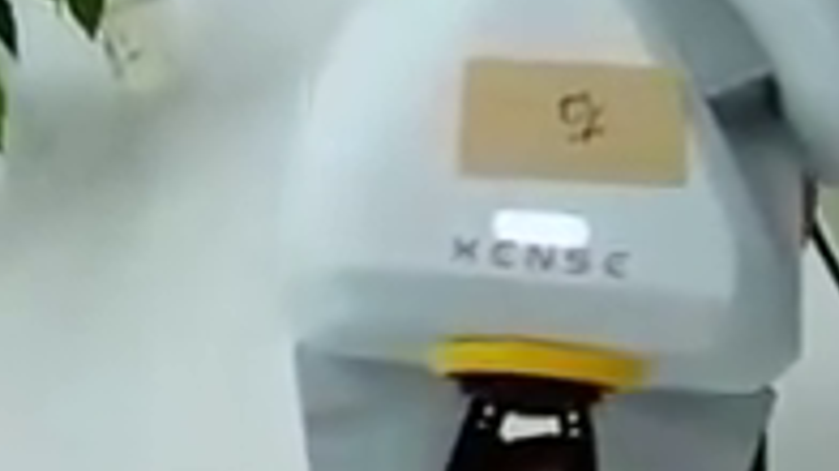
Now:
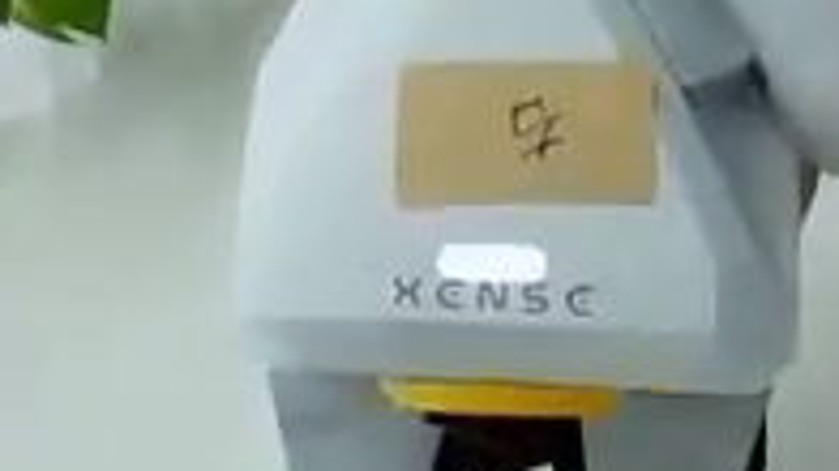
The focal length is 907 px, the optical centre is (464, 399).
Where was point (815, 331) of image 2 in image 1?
hidden
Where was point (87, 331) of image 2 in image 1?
out of view
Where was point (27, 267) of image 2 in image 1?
out of view
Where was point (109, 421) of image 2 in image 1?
out of view
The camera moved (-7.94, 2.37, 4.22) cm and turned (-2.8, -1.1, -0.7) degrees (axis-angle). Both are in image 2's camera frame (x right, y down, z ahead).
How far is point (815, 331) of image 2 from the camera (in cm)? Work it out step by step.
Match in image 1: hidden, so can't triangulate
Estimated depth ≈ 33.4 cm
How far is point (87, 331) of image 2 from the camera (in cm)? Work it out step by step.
Match in image 1: out of view, so can't triangulate
Estimated depth ≈ 38.0 cm
